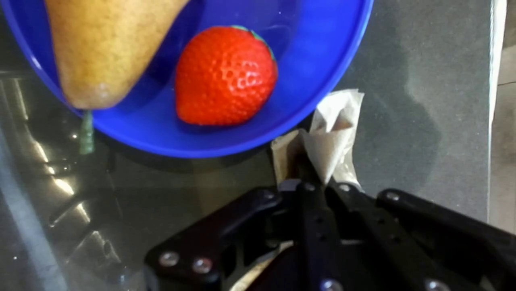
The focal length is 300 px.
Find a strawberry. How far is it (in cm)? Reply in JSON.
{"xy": [226, 77], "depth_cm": 11.4}
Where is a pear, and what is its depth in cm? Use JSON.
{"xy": [109, 44], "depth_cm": 10.0}
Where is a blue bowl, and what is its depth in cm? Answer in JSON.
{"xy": [161, 141], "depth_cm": 12.8}
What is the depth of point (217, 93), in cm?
11.5
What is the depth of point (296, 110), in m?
0.12
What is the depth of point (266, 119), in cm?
13.3
